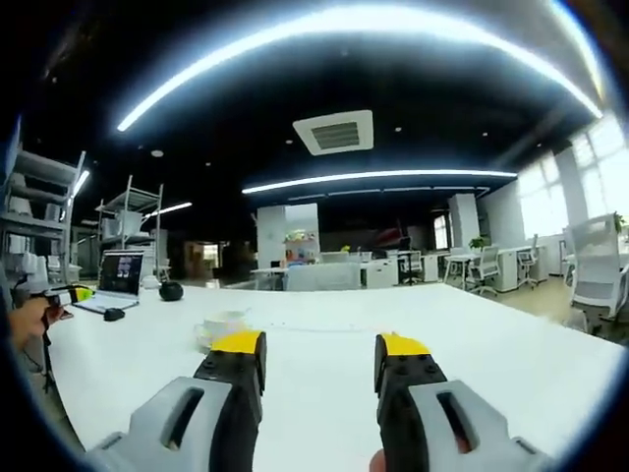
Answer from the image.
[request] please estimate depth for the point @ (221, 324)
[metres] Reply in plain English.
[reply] Approximately 0.36 m.
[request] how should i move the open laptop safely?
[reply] close the lid gently and lift it by its base with both hands.
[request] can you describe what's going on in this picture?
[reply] it's a wide fisheye view of an office-like room, with a gripper reaching in over a pale work surface. there are desks, chairs and metal shelving around the room. long bright lights run overhead and windows let in daylight on the right.
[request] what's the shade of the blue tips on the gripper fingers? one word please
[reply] yellow
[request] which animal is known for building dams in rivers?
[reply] the beaver
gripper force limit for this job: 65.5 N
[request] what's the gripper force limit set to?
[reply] 65.5 N
